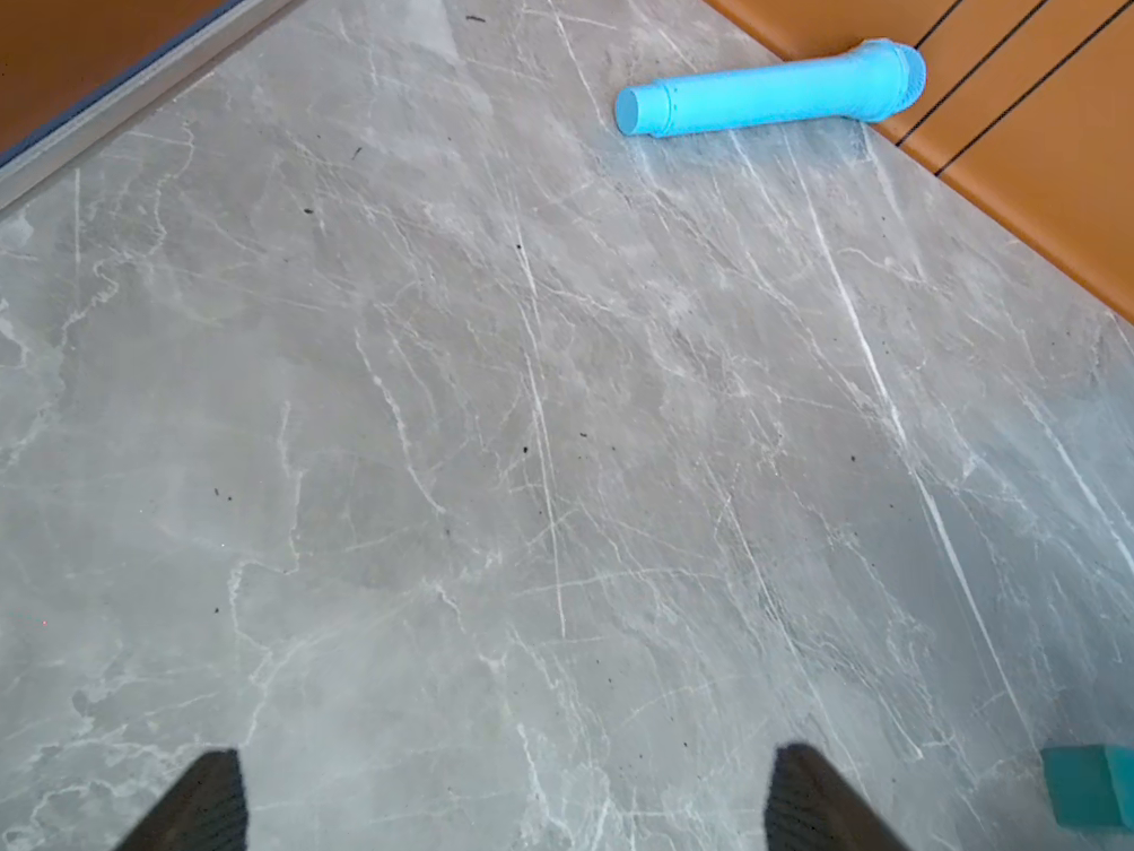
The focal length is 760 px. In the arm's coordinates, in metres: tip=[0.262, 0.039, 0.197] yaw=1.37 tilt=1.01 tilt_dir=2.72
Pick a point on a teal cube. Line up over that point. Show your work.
Teal cube: at (1106, 782)
Going straight down, the gripper lands at: (315, 808)
Gap right in the picture ≈ 0.324 m
Gap up in the picture ≈ 0.006 m
Picture right, in the arm's axes = (cos(yaw), sin(yaw)) = (cos(1.37), sin(1.37)) = (0.199, 0.980)
Picture up, in the arm's axes = (-sin(yaw), cos(yaw)) = (-0.980, 0.199)
Move = gap right × picture right + gap up × picture up = 0.324 × (0.199, 0.980) + 0.006 × (-0.980, 0.199) = (0.059, 0.319) m
Target = tip + move = (0.262, 0.039) + (0.059, 0.319) = (0.321, 0.358) m
Length of the move = √(0.059² + 0.319²) = 0.324 m
Lined up to begin with (within 0.02 m)? 0.324 ≥ 0.02, so no
